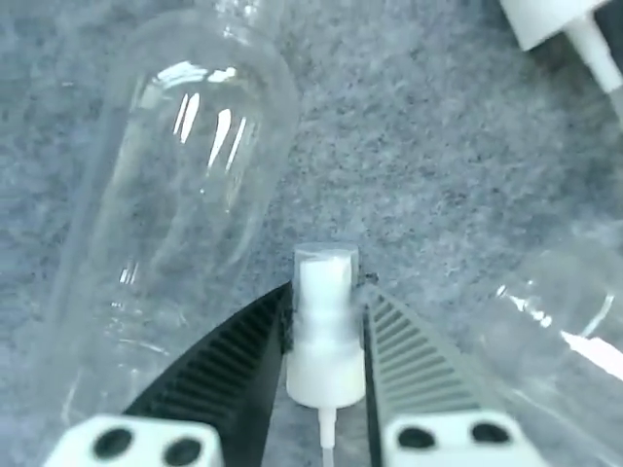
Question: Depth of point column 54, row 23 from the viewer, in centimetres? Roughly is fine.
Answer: The camera is 13 cm from point column 54, row 23.

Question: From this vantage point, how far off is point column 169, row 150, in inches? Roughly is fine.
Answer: Approximately 5 in.

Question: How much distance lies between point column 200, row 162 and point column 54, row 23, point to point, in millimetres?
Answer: Somewhere around 60 mm.

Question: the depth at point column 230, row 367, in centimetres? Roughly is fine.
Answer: 10 cm.

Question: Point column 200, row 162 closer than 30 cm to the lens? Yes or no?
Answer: Yes

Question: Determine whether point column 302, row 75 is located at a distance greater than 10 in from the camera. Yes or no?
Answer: No

